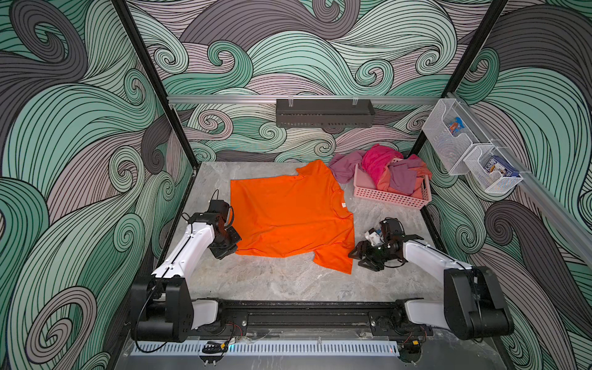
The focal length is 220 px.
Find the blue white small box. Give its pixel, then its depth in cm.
(494, 163), 68.4 cm
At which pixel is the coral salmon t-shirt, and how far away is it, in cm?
(422, 172), 108.7 cm
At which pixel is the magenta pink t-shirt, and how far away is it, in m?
(376, 159), 1.089 m
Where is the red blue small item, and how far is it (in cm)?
(457, 125), 84.1 cm
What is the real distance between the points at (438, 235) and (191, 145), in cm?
127.6
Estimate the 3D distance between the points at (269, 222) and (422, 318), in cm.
63.4
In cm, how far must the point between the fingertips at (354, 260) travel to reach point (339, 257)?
6.0
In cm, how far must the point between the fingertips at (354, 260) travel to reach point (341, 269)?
6.0
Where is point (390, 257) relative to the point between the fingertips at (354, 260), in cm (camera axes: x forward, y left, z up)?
-13.5, -8.1, 5.5
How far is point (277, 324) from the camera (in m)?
0.759
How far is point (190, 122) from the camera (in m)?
1.082
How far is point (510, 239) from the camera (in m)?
0.697
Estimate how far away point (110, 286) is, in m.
0.692
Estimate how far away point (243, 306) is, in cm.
81.4
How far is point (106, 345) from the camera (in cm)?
68.0
